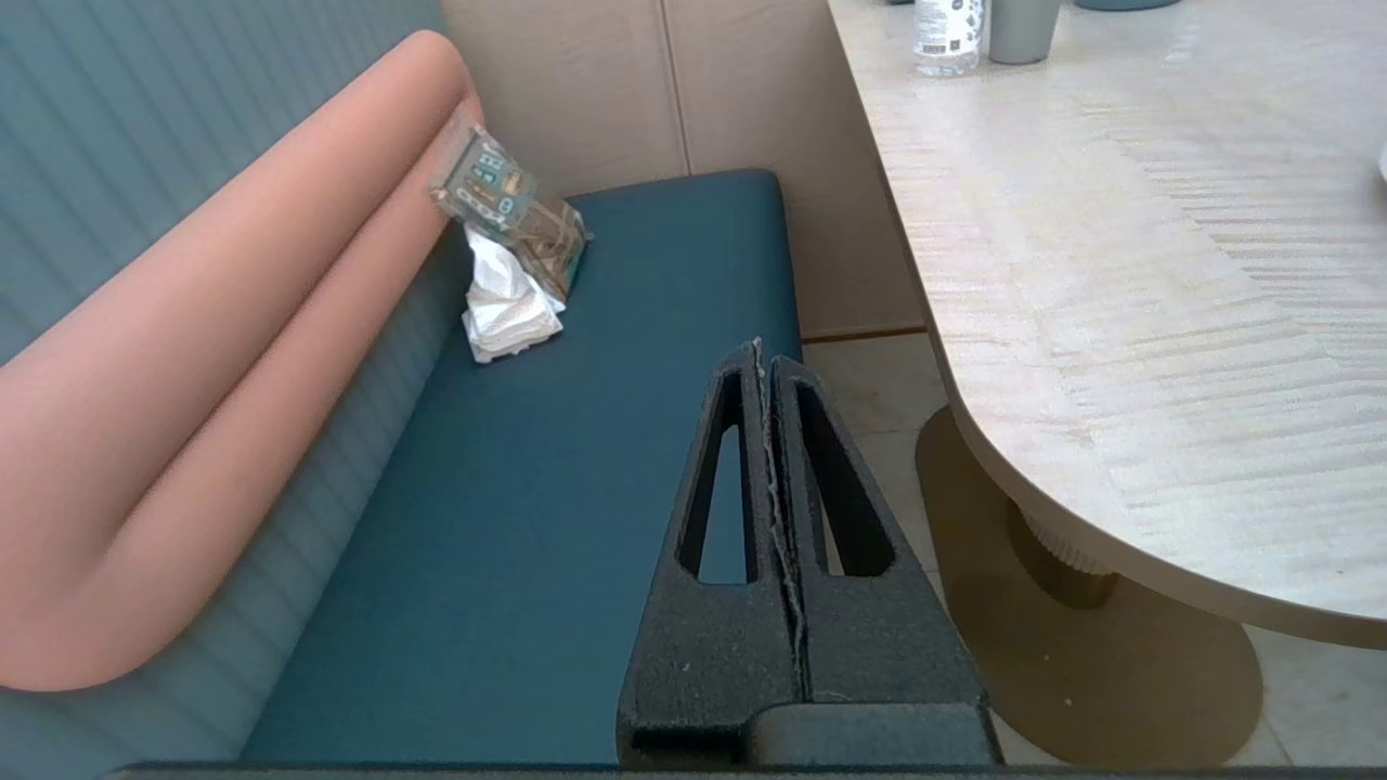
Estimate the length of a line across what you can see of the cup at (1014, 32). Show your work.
Physical size ≈ 6.1 cm
Edge pixels: (992, 32), (1052, 32)
Size in pixels = 1052 - 992 = 60 px
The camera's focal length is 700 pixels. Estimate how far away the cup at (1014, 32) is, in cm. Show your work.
Distance = focal length × physical size / size in pixels = 700 × 6.1 / 60 = 71.2 cm
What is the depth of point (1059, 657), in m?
1.002
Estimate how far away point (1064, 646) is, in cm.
101.3
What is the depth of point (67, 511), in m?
0.489
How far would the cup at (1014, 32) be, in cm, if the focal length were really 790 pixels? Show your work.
Distance = focal length × physical size / size in pixels = 790 × 6.1 / 60 = 80.3 cm
